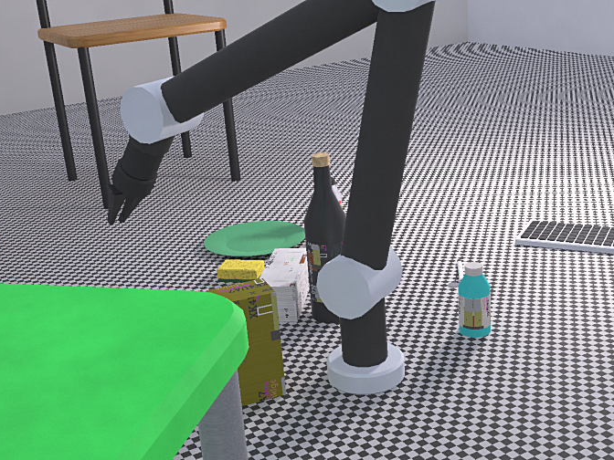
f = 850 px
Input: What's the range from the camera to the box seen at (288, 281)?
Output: 1.53m
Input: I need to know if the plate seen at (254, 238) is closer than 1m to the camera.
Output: no
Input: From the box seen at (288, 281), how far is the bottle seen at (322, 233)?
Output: 0.13m
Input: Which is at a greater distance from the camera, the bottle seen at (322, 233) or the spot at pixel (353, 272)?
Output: the bottle seen at (322, 233)
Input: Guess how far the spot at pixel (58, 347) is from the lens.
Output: 0.46m
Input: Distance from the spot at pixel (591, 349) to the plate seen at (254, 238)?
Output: 0.87m
